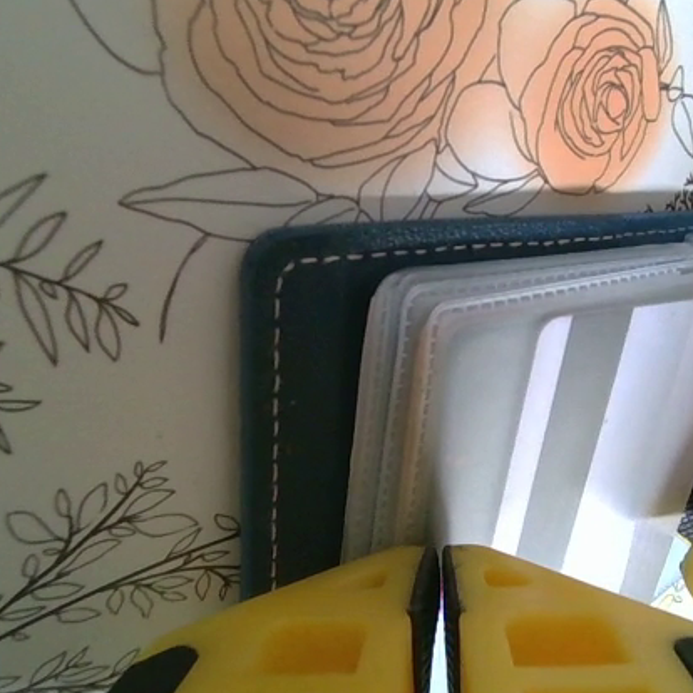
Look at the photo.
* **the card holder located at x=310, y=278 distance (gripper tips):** 5 cm.
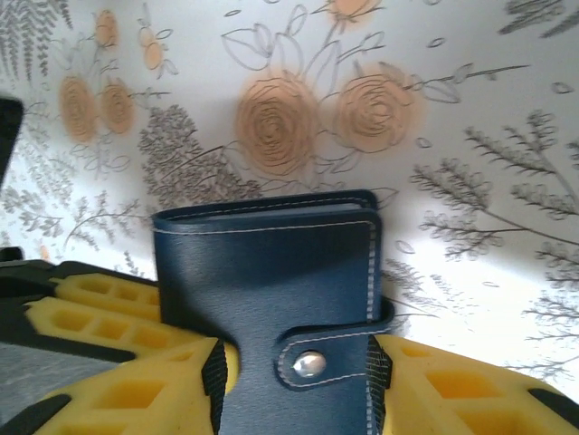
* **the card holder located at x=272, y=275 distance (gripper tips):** 3 cm.
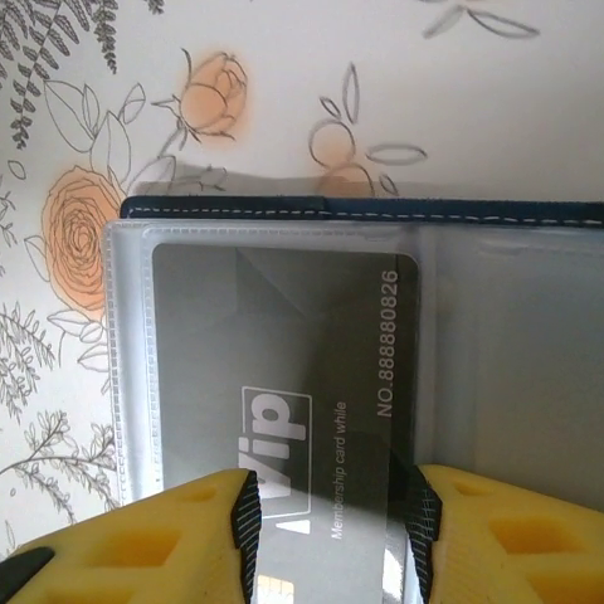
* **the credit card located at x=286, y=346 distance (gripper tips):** 3 cm.
